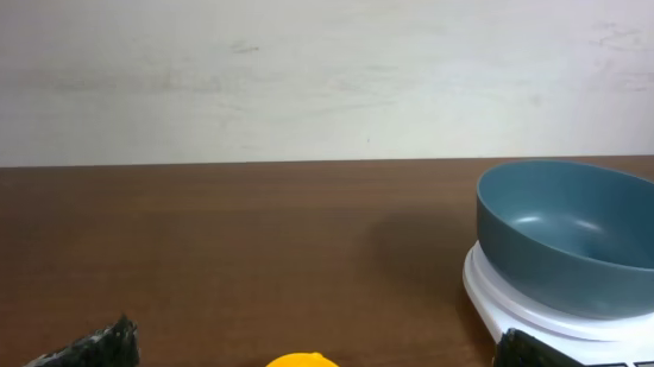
**Question:** Splitting the image down the middle, would the left piece hold less or more of the bowl at (x=590, y=233) than the right piece?
**Answer:** Less.

**Question:** If the image were rotated 180 degrees, which side would the bowl at (x=590, y=233) be on, left or right?
**Answer:** Left.

